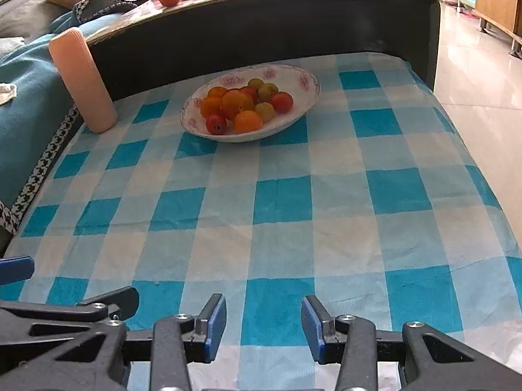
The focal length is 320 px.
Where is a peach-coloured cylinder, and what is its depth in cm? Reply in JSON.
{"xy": [69, 51], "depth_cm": 35.1}
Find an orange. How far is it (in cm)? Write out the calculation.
Pixel: (247, 122)
Edge pixels: (233, 124), (260, 117)
Size in the image = √((260 − 233)² + (124 − 117)²) = 28 px
True size ≈ 3.2 cm
Depth = focal length × true size / size in the image = 320 × 3.2 / 28 = 36.6 cm
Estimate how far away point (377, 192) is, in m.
0.28
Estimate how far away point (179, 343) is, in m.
0.08
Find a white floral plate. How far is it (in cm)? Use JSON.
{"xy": [292, 80], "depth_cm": 40.8}
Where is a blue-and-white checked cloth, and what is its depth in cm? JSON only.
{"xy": [367, 207], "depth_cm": 27.8}
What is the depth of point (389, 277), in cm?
23.3
